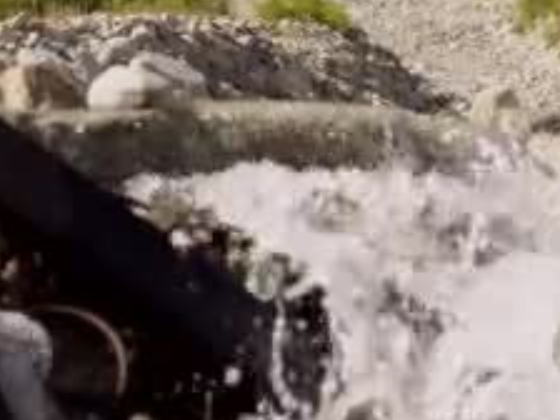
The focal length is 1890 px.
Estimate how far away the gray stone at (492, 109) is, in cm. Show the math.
Edge pixels: (470, 107), (520, 107)
True size: about 20.5 cm
Apparent size = 520 - 470 = 50 px
Distance = focal length * true size / apparent size = 1890 * 20.5 / 50 = 774.9 cm
